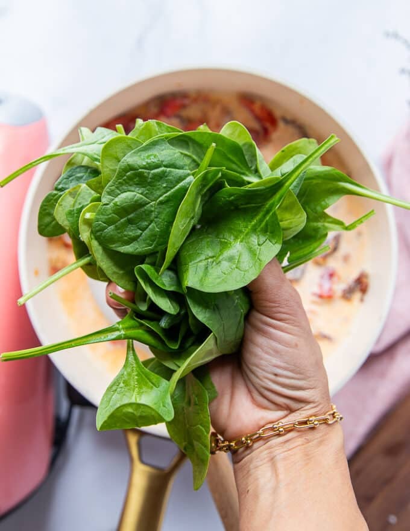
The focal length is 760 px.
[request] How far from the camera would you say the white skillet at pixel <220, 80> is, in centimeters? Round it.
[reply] I'd say 51 cm.
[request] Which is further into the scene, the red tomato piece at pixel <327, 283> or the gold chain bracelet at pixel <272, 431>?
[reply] The more distant is the red tomato piece.
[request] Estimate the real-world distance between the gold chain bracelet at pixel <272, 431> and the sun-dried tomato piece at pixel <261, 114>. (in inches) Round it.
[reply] Approximately 9 in.
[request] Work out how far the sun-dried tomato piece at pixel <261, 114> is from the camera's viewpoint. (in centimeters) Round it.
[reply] Around 53 cm.
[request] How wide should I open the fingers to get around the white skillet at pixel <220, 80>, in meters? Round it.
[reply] Looks like 0.24 m.
